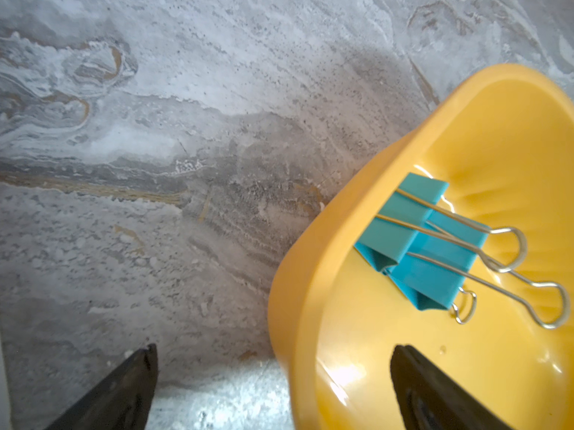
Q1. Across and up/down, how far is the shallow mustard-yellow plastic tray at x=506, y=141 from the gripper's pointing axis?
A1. The in-plane displacement from the gripper axis to the shallow mustard-yellow plastic tray at x=506, y=141 amounts to 4.0 inches right and 2.5 inches up.

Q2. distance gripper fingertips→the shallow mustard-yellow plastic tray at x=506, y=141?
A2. The fingertips are 5.1 inches from the shallow mustard-yellow plastic tray at x=506, y=141.

